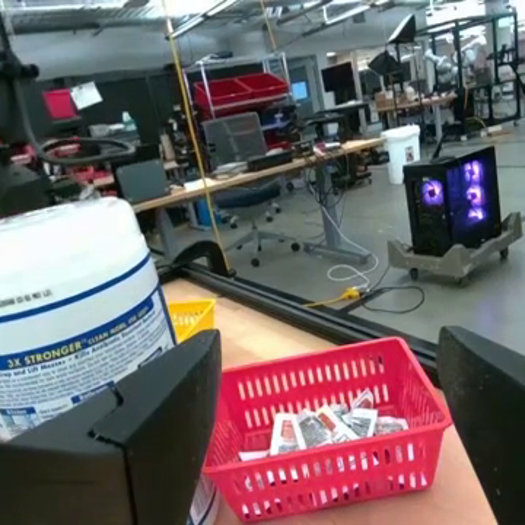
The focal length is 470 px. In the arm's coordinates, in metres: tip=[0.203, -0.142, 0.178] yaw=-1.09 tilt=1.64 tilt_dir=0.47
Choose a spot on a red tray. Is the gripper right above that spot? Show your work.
Red tray: at (323, 423)
Spot straight below the gripper: below the image
Error right in the image: about -0.012 m
Error up in the image: about 0.189 m
Image right, in the arm's axes = (cos(yaw), sin(yaw)) = (cos(-1.09), sin(-1.09)) = (0.462, -0.887)
Image up, in the arm's axes = (-sin(yaw), cos(yaw)) = (0.887, 0.462)
Move = error right * image right + error up * image up = -0.012 * (0.462, -0.887) + 0.189 * (0.887, 0.462) = (0.162, 0.098) m
Target = tip + move = (0.203, -0.142) + (0.162, 0.098) = (0.365, -0.044) m
Distance to move = sqrt(0.162^2 + 0.098^2) = 0.189 m
Lined up (within 0.02 m)? 0.189 >= 0.02, so no
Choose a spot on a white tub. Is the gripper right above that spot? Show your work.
White tub: at (56, 314)
Spot straight below the gripper: below the image
Error right in the image: about -0.097 m
Error up in the image: about 0.063 m
Image right, in the arm's axes = (cos(yaw), sin(yaw)) = (cos(-1.09), sin(-1.09)) = (0.462, -0.887)
Image up, in the arm's axes = (-sin(yaw), cos(yaw)) = (0.887, 0.462)
Move = error right * image right + error up * image up = -0.097 * (0.462, -0.887) + 0.063 * (0.887, 0.462) = (0.011, 0.115) m
Target = tip + move = (0.203, -0.142) + (0.011, 0.115) = (0.214, -0.027) m
Distance to move = sqrt(0.011^2 + 0.115^2) = 0.116 m
Lined up (within 0.02 m)? 0.116 >= 0.02, so no
